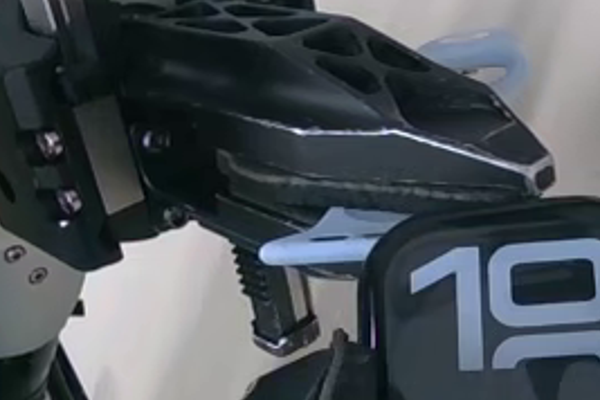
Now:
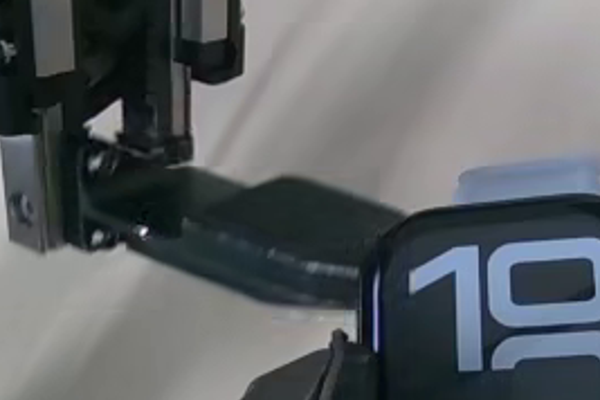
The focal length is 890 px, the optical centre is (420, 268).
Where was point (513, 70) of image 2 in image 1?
[569, 61]
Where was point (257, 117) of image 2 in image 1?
hidden
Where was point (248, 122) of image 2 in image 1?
hidden
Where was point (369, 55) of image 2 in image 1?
hidden
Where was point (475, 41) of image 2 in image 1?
[529, 43]
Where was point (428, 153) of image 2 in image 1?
hidden
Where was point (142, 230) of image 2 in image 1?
moved
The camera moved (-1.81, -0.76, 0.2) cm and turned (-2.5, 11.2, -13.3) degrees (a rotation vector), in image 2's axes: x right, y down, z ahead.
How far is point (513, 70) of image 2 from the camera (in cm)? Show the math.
Match in image 1: (569, 61)
Lens distortion: small
Corrected for the turn = (569, 61) rotated by (2.5, -11.2, 13.3) degrees = (443, 44)
Disparity in x = 443 - 513 = -70 px
Pixels from centre = 443 - 420 = 23 px
Depth = (focal length · move right - pixels from centre · move ahead) / disparity = (890 · (-1.81) - 23 · 0.2) / (-70) = (-1610.9 - 4.6) / (-70) = -1615.5 / (-70) = 23.1 cm
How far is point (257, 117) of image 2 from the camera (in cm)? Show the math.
Match in image 1: hidden, so can't triangulate
Depth ≈ 29.7 cm
